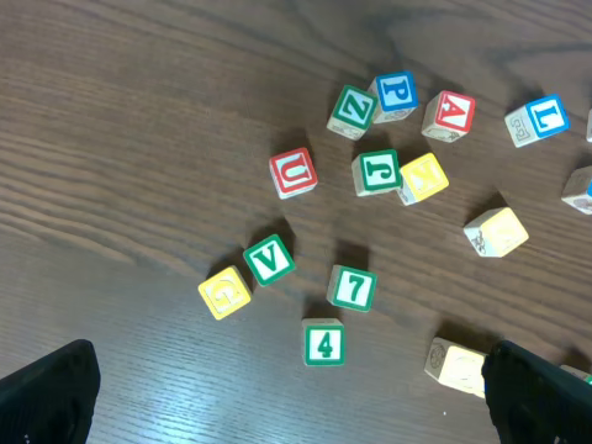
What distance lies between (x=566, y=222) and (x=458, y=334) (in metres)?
0.139

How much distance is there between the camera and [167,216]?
1.081 feet

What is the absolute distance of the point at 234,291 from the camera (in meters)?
0.300

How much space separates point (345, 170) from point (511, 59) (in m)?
0.183

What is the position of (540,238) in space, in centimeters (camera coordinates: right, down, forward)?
(21.3, 1.4, 35.1)

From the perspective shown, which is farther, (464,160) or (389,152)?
(464,160)

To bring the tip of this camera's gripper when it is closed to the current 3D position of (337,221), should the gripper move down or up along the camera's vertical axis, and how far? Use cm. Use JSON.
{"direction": "up", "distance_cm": 3.4}

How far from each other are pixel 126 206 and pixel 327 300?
0.184 metres

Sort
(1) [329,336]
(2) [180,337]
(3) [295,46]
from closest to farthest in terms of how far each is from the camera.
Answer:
(1) [329,336], (2) [180,337], (3) [295,46]

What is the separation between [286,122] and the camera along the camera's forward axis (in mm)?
342

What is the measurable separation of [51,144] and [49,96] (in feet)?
0.136

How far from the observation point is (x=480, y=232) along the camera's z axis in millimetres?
323

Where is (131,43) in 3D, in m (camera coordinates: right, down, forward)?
(-0.141, -0.153, 0.338)

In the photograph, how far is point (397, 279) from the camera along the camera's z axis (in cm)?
34.0

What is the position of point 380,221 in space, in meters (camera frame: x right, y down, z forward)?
(0.071, -0.001, 0.342)

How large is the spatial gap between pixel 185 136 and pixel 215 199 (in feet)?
0.194

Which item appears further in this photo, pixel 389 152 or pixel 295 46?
pixel 295 46

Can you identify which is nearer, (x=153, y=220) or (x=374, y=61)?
(x=153, y=220)

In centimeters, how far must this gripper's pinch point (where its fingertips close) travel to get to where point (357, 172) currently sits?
24.7

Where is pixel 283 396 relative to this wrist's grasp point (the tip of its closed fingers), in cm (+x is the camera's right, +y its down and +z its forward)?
(-0.8, 10.9, 23.1)

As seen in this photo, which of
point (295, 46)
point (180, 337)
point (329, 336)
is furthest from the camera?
point (295, 46)

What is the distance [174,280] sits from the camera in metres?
0.326

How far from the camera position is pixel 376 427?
330 mm

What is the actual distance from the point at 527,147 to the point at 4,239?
451mm

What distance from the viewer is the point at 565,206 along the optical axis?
355 millimetres

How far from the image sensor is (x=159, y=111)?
1.101 ft

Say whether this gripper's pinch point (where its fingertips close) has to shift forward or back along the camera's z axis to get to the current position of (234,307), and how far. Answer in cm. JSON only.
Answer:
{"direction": "forward", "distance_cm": 20.4}
